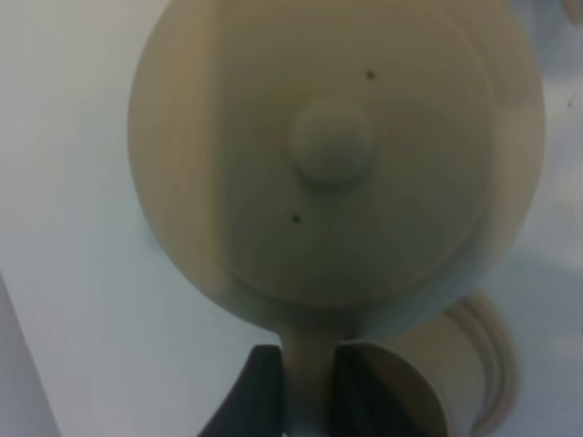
[INFO] pixel (552, 210) depth from viewpoint (meters): 0.193
[INFO] camera-to-pixel (93, 182) distance (meters): 0.298
[INFO] depth at pixel (35, 79) (meters): 0.294
[INFO] pixel (107, 319) depth from viewpoint (meters): 0.333
[INFO] pixel (125, 340) distance from viewpoint (meters): 0.336
[INFO] depth to pixel (178, 330) (meters): 0.312
[INFO] distance camera to pixel (114, 298) (meters): 0.323
